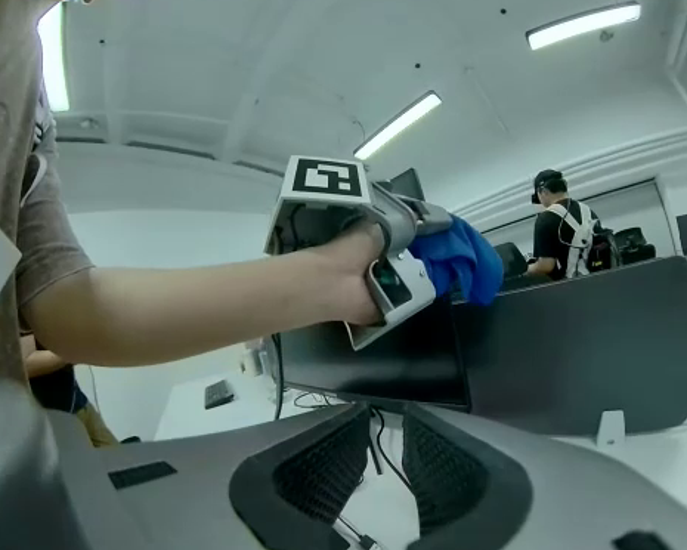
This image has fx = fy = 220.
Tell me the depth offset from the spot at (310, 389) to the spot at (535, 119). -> about 1.41 m
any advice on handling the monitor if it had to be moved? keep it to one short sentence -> unplug any cables first, then hold it by the frame or stand and avoid pressing on the panel.
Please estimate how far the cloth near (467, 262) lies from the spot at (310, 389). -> about 0.47 m
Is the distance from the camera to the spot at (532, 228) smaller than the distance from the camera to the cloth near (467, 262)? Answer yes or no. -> no
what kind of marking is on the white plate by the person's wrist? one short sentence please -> it has a black and white square marker pattern, like a fiducial tag.
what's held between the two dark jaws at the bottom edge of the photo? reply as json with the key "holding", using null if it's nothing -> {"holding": null}
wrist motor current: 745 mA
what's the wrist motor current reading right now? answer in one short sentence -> the wrist motor current is 745 mA.
